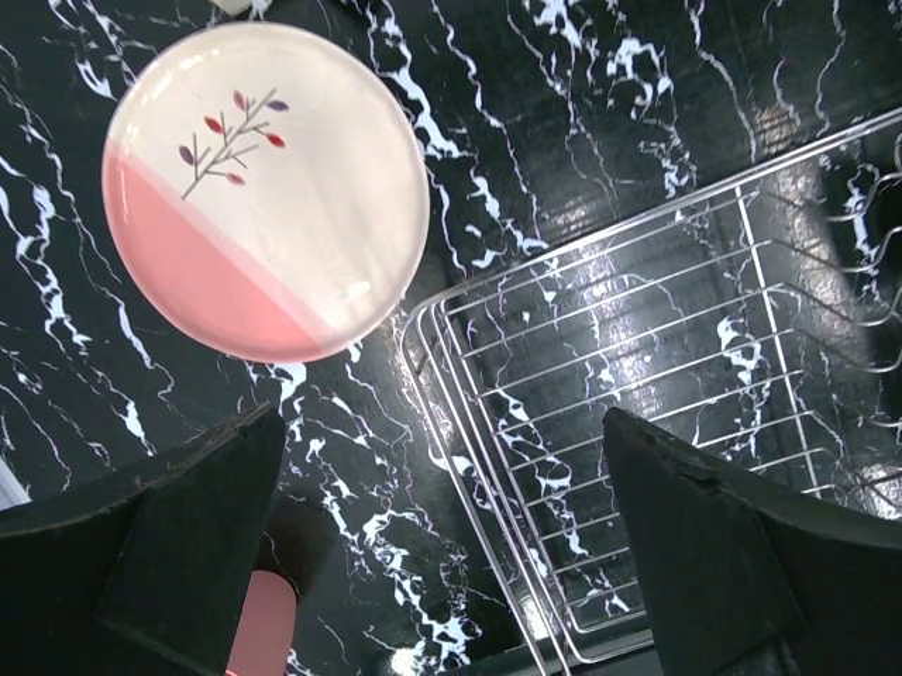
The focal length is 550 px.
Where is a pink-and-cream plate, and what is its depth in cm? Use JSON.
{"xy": [268, 190], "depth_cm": 35.2}
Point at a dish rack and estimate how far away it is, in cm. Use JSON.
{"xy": [636, 395], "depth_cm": 39.0}
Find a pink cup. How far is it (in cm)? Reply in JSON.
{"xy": [261, 628], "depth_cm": 35.8}
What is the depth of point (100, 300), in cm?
38.2
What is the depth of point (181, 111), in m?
0.340
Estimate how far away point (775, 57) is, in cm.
33.1
